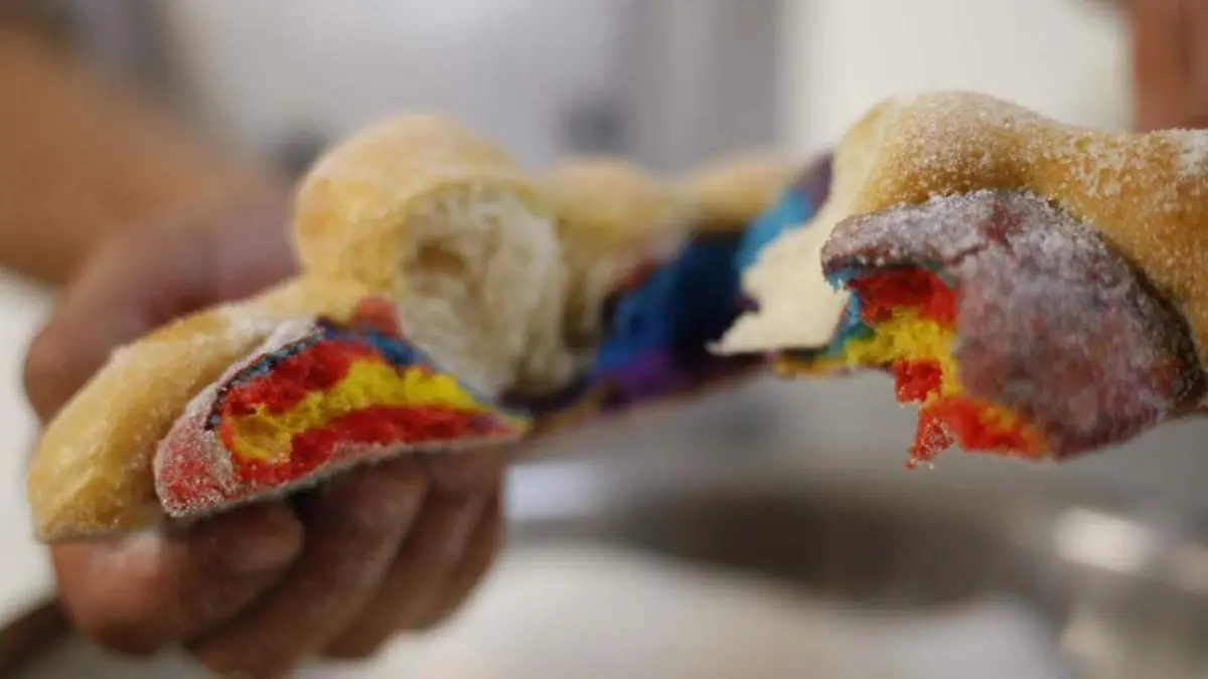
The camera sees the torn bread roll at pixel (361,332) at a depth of 27.0 centimetres.
